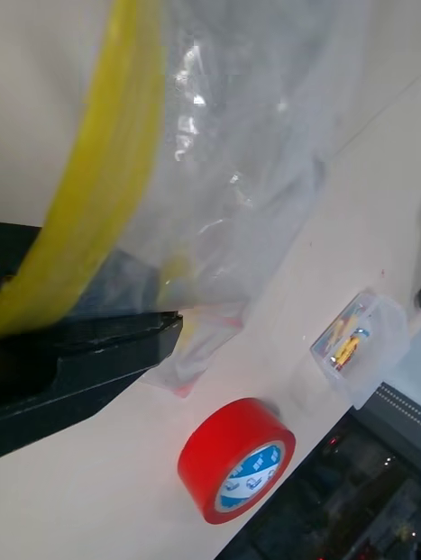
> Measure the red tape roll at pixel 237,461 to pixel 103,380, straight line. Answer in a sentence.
The Euclidean distance from the red tape roll at pixel 237,461 to pixel 103,380 measures 271 mm.
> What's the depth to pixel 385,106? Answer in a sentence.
The z-distance from the camera to pixel 385,106 is 275 mm.
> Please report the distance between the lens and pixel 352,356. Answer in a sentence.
Measured from the camera, pixel 352,356 is 422 mm away.
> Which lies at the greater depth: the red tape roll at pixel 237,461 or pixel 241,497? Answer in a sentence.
Between the red tape roll at pixel 237,461 and pixel 241,497, the object deeper in the scene is pixel 241,497.
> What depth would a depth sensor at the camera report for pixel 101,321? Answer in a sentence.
In camera coordinates, pixel 101,321 has a depth of 68 mm.
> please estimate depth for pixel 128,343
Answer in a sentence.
Pixel 128,343 sits 68 mm from the camera.
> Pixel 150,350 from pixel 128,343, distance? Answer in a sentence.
As the crow flies, pixel 150,350 to pixel 128,343 is 8 mm.
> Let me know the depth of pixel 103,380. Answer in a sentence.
The range from the camera to pixel 103,380 is 65 mm.
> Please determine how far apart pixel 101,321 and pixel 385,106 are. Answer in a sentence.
Pixel 385,106 lies at a distance from pixel 101,321 of about 298 mm.
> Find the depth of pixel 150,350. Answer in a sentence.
The depth at pixel 150,350 is 75 mm.
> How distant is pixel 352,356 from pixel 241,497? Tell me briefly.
Straight-line distance, pixel 241,497 to pixel 352,356: 198 mm.
